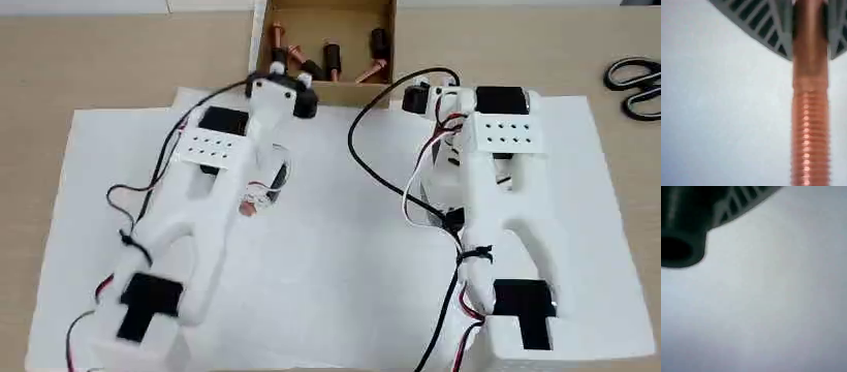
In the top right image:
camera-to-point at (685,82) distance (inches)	7.0
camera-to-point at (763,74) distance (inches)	6.5
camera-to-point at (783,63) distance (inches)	6.3
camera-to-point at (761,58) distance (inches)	6.3
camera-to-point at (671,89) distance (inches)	7.1
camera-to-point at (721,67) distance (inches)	6.6
